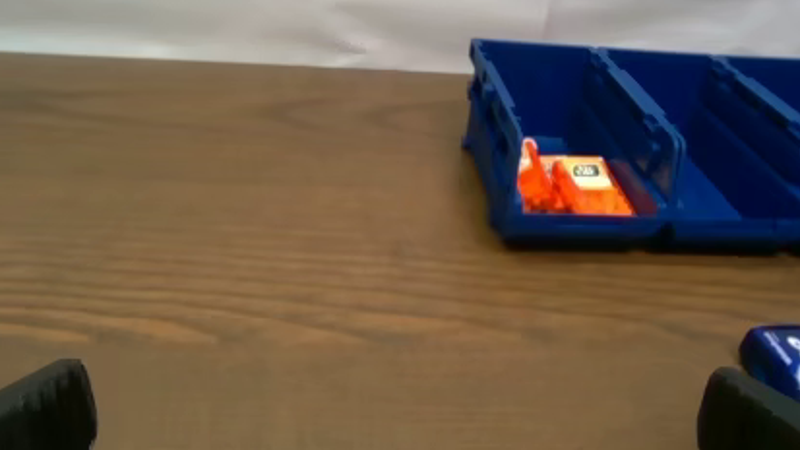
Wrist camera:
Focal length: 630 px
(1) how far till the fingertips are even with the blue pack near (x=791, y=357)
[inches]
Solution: 6.8 inches
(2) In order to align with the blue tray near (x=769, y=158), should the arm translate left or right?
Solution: Right
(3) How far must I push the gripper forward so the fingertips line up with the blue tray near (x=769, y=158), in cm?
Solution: 32.7 centimetres
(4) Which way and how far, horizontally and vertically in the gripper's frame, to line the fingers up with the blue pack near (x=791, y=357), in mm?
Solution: Right: 187 millimetres and down: 141 millimetres
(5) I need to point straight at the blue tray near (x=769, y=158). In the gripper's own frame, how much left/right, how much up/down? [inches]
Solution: Right: 9.5 inches and down: 4.2 inches
